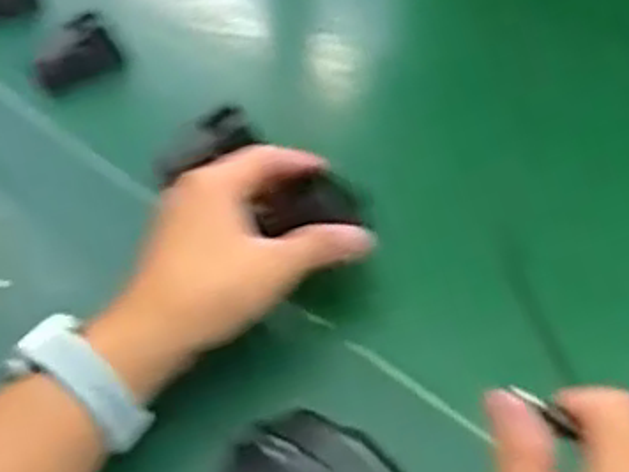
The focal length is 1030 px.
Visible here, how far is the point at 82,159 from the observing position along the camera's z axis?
0.693 metres

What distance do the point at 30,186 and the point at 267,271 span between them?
241 millimetres

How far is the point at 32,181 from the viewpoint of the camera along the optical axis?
2.266ft

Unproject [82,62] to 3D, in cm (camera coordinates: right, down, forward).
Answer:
(-16.8, -12.5, 73.9)

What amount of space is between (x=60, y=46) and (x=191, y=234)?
0.285 m

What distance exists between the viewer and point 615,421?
1.308 ft

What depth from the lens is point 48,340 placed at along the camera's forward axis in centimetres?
47.3

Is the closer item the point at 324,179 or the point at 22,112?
the point at 324,179

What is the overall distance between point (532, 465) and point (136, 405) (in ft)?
0.618

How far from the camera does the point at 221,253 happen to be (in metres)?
0.517

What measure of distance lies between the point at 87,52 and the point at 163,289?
299mm

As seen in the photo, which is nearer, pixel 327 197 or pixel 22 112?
pixel 327 197

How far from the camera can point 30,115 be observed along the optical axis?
0.722 meters

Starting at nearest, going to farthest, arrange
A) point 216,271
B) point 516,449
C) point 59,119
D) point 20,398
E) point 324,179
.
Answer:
point 516,449 < point 20,398 < point 216,271 < point 324,179 < point 59,119

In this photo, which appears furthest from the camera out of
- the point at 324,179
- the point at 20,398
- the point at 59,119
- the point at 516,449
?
the point at 59,119

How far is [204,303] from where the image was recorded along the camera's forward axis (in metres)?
0.507

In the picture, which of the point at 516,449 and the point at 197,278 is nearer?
the point at 516,449

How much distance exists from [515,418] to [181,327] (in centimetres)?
16.9

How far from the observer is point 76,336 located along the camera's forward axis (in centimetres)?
47.5

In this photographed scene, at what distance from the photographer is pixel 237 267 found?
51.7 centimetres

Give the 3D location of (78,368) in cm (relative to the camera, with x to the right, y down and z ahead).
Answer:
(-10.9, 6.1, 47.1)

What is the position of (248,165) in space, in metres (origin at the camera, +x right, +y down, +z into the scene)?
(-0.035, -0.037, 0.546)

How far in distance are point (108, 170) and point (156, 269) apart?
0.203 metres
